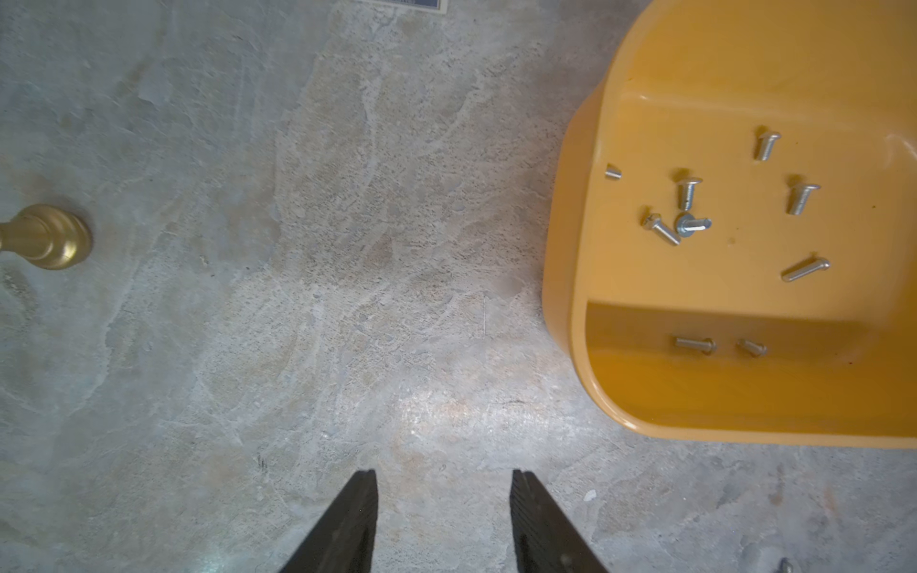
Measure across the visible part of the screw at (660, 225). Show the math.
Actual span ≈ 2.2 cm
Edges: (646, 217), (678, 236)
Span in the image = √((678 − 646)² + (236 − 217)²) = 37 px
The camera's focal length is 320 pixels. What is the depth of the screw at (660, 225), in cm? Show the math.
Depth = focal length × actual span ÷ span in the image = 320 × 2.2 ÷ 37 = 19.0 cm
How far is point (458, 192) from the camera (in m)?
0.17
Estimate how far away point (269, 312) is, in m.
0.18
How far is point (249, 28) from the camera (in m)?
0.15
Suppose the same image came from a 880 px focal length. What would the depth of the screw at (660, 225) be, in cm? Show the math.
Depth = focal length × actual span ÷ span in the image = 880 × 2.2 ÷ 37 = 52.3 cm
